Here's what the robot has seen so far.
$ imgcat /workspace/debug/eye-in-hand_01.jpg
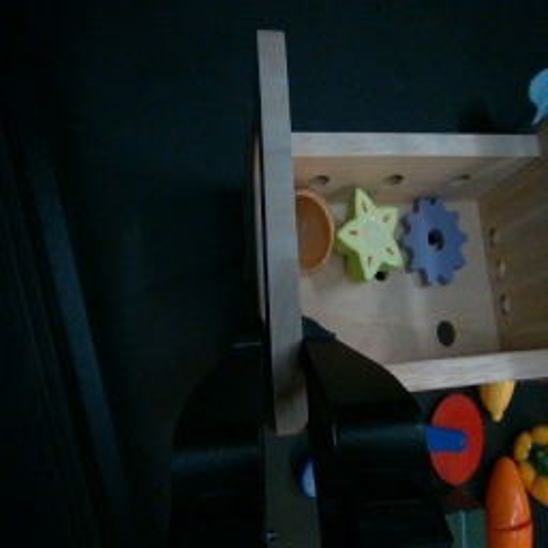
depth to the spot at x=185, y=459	7.0 centimetres
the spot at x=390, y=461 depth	7.1 centimetres
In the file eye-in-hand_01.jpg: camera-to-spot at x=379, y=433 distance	7.2 centimetres
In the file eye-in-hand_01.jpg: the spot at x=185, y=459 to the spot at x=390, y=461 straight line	4.4 centimetres
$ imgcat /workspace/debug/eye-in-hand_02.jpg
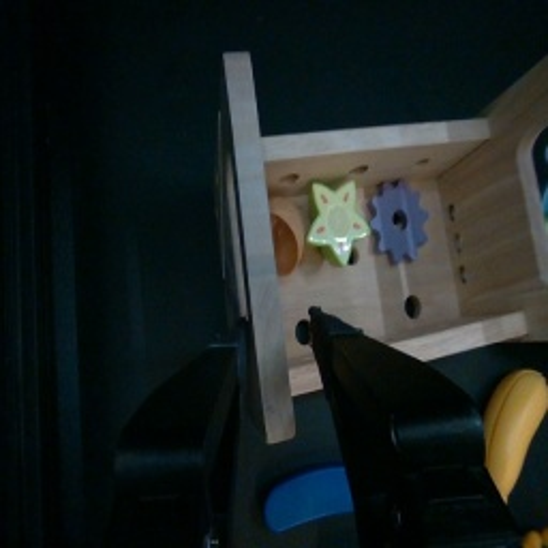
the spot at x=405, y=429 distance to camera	7.2 centimetres
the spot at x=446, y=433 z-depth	7.2 centimetres
